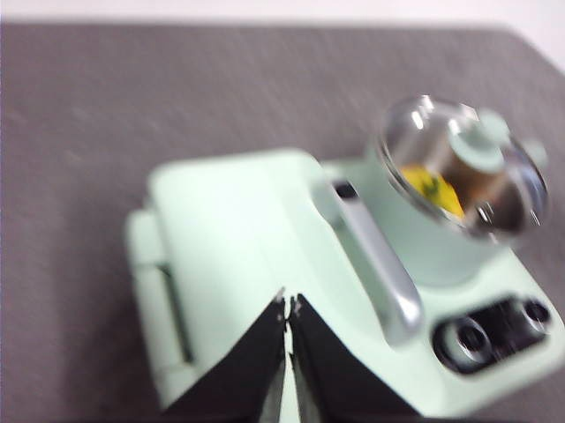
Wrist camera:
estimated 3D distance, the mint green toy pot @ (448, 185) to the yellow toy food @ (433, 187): 0.5 in
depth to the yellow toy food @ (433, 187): 15.1 in
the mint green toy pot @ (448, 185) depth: 15.0 in
